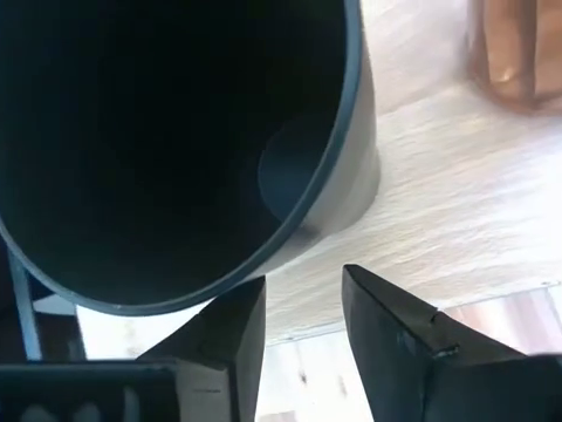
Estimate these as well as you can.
How far does the hand have to reach forward to get level with the black cup in cm? Leave out the unit. 4.4
Give the two-axis move, ignoring depth, that centers the gripper on the black cup. In cm, please. 4.3 left / 4.2 up
